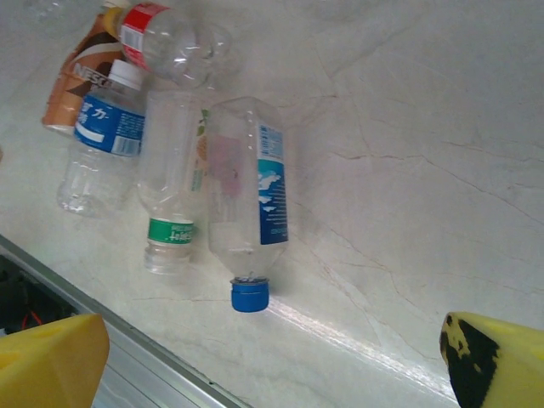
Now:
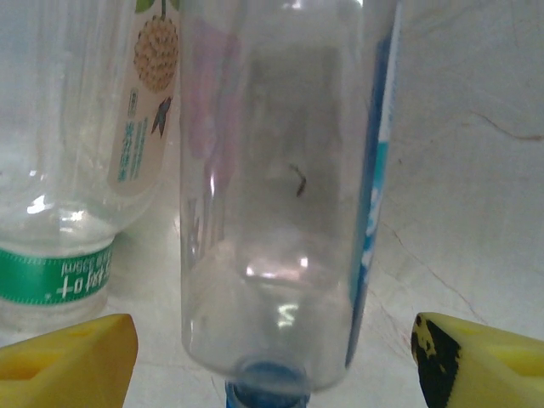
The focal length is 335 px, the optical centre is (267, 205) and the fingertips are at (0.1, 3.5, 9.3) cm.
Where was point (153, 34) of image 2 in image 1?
[203, 141]
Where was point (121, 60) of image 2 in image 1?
[192, 150]
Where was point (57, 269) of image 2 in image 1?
[170, 227]
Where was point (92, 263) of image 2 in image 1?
[182, 228]
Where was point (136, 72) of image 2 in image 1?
[197, 154]
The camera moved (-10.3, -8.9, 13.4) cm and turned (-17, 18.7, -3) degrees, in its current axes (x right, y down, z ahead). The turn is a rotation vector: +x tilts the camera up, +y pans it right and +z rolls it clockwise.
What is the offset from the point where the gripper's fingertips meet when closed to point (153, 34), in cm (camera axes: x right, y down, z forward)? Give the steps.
In image 1: (203, 141)
Lens distortion: small
Without the rotation = (203, 141) rotated by (17, -18.7, 3) degrees = (67, 2)
Parallax in x = 67 − 153 = -86 px
Pixels from centre = 67 − 267 = -200 px
Depth = (focal length × move right − pixels from centre × move ahead) / parallax = (335 × (-10.3) − (-200) × 13.4) / (-86) = (-3450.5 − (-2680)) / (-86) = -770.5 / (-86) = 9.0 cm
Right of the camera = (x − centre x) × depth / focal length = (153 − 267) × 9.0 / 335 = -3.1 cm
Down from the camera = (y − centre y) × depth / focal length = (34 − 205) × 9.0 / 335 = -4.6 cm
Offset = (right, down, depth) − fingertips = (-3.1, -4.6, 9.0) − (0.1, 3.5, 9.3) = (-3.2, -8.1, -0.3) cm
If I closed now, would that point be between the fingertips? no
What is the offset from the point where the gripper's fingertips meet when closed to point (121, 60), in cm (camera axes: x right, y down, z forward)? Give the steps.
In image 1: (192, 150)
Lens distortion: small
Without the rotation = (192, 150) rotated by (17, -18.7, 3) degrees = (52, 12)
Parallax in x = 52 − 121 = -69 px
Pixels from centre = 52 − 267 = -215 px
Depth = (focal length × move right − pixels from centre × move ahead) / parallax = (335 × (-10.3) − (-215) × 13.4) / (-69) = (-3450.5 − (-2881)) / (-69) = -569.5 / (-69) = 8.3 cm
Right of the camera = (x − centre x) × depth / focal length = (121 − 267) × 8.3 / 335 = -3.6 cm
Down from the camera = (y − centre y) × depth / focal length = (60 − 205) × 8.3 / 335 = -3.6 cm
Offset = (right, down, depth) − fingertips = (-3.6, -3.6, 8.3) − (0.1, 3.5, 9.3) = (-3.7, -7.1, -1.0) cm
If I closed now, would that point be between the fingertips? no
